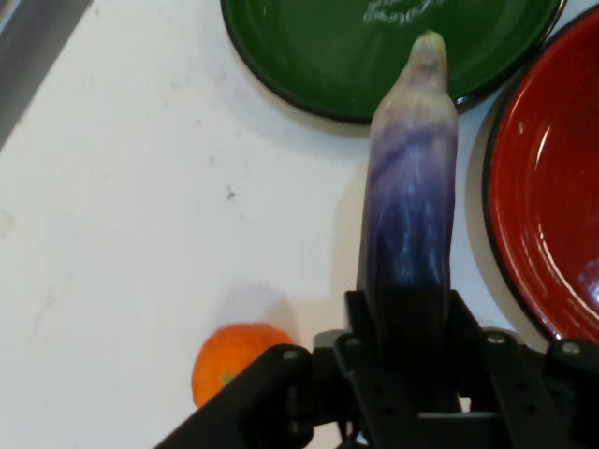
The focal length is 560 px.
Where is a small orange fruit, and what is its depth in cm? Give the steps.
Location: (236, 345)
Endpoints: (192, 380), (270, 325)
Apparent size = √((270 - 192)² + (380 - 325)²) = 95 px
True size ≈ 5.5 cm
Distance from the camera = focal length × true size / apparent size = 560 × 5.5 / 95 = 32.4 cm
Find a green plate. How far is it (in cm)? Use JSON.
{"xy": [331, 56], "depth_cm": 38.5}
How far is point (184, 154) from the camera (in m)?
0.405
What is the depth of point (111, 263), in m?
0.401
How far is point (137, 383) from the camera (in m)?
0.379
